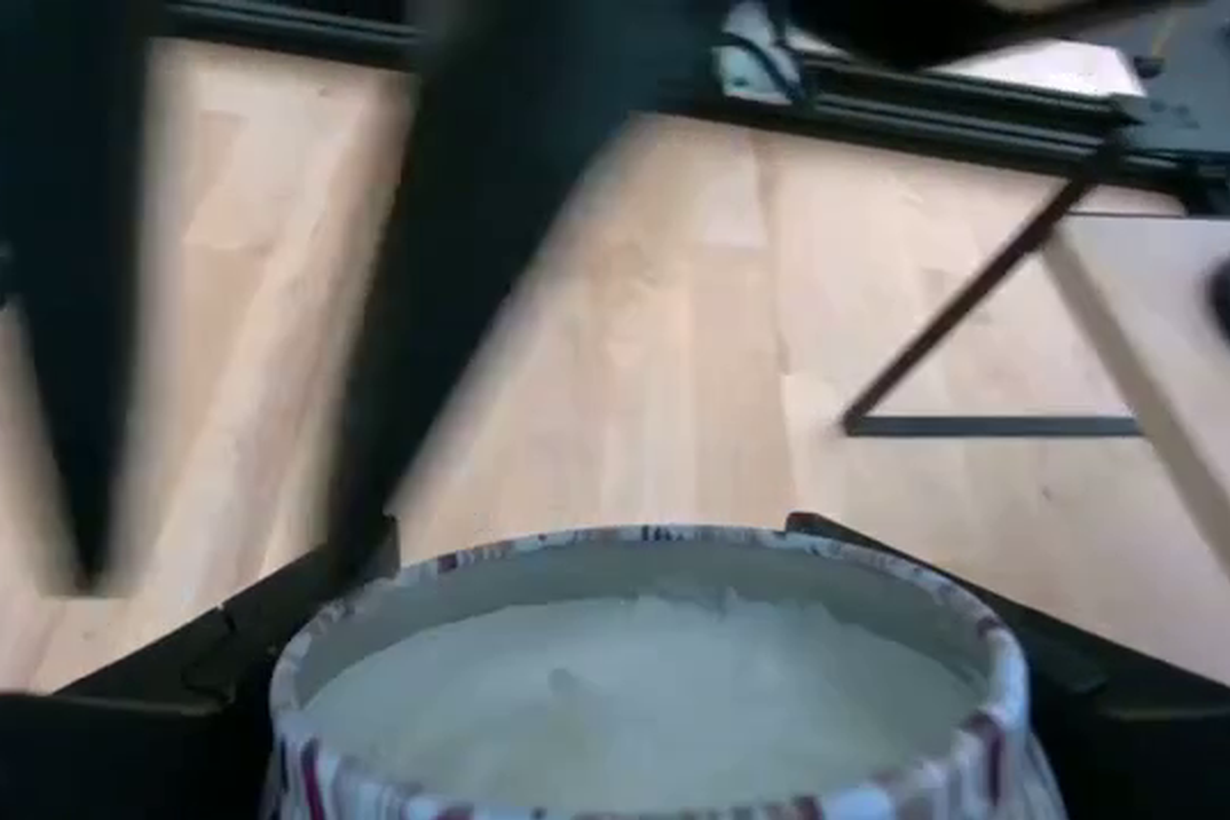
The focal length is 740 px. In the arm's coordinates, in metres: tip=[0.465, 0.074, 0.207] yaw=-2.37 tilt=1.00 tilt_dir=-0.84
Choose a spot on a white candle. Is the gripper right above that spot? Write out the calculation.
White candle: pixel (649, 676)
Going straight down, the gripper lands at: (504, 792)
Error right in the picture ≈ 0.002 m
Error up in the picture ≈ -0.026 m (as if seen from straight overhead; perspective puts the point's pixel above the landing spot)
Picture right, in the arm's axes = (cos(yaw), sin(yaw)) = (cos(-2.37), sin(-2.37)) = (-0.717, -0.697)
Picture up, in the arm's axes = (-sin(yaw), cos(yaw)) = (0.697, -0.717)
Move = error right · picture right + error up · picture up = 0.002 · (-0.717, -0.697) + (-0.026) · (0.697, -0.717) = (-0.020, 0.017) m
Goal = tip + move = (0.465, 0.074) + (-0.020, 0.017) = (0.445, 0.091) m
Length of the move = √((-0.020)² + 0.017²) = 0.026 m
Lined up (within 0.02 m)? 0.026 ≥ 0.02, so no
